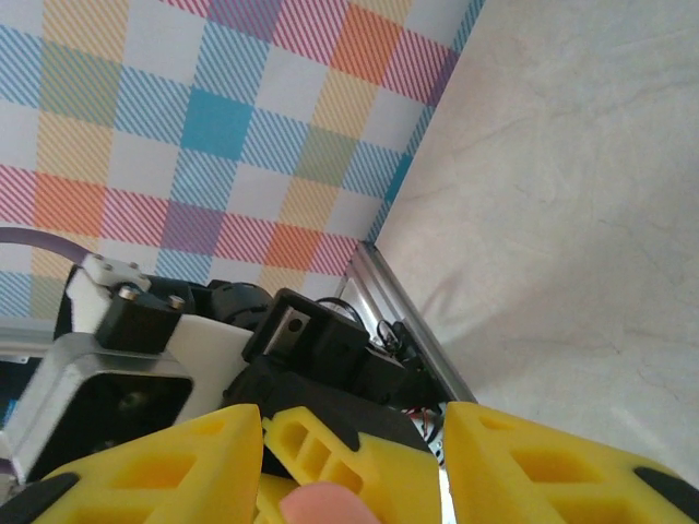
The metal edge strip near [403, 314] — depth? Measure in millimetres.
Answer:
approximately 628 millimetres
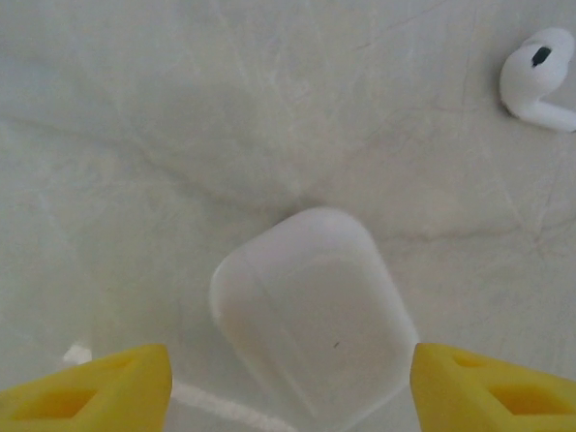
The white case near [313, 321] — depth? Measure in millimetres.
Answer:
approximately 93 millimetres
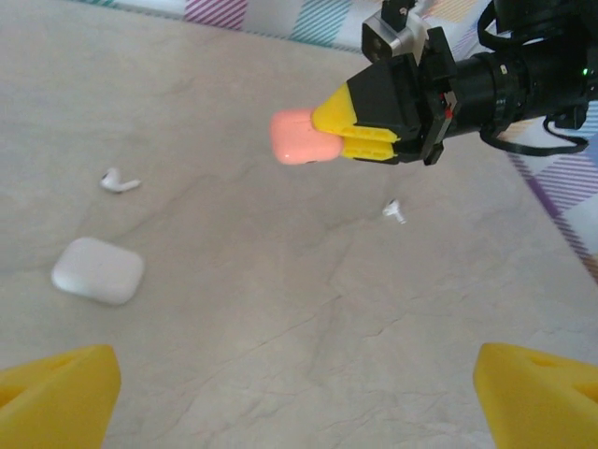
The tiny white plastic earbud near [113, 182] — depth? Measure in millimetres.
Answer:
approximately 329 millimetres
